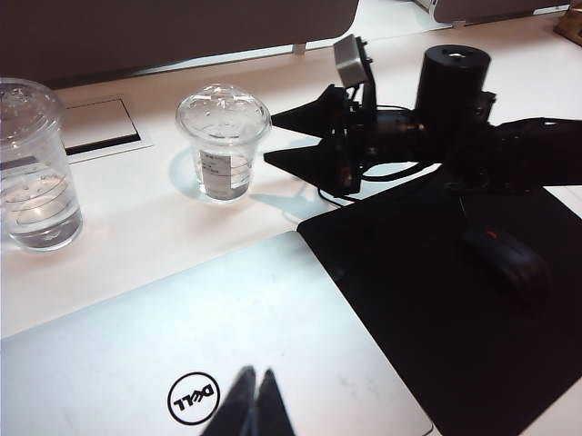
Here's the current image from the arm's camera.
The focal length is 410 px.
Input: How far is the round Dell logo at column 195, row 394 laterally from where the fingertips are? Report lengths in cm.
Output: left: 7.5
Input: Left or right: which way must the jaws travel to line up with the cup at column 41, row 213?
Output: left
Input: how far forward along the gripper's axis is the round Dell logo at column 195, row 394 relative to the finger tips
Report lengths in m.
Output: 0.157
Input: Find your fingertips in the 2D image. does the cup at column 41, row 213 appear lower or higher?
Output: higher
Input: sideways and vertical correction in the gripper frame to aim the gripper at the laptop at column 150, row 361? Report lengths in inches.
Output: left: 4.5, down: 7.5
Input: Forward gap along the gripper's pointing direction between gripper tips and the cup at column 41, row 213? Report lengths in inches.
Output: 10.4
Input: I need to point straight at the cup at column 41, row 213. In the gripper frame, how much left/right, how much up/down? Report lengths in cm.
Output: left: 22.6, down: 9.8
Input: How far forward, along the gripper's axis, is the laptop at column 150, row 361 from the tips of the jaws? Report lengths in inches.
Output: 7.0
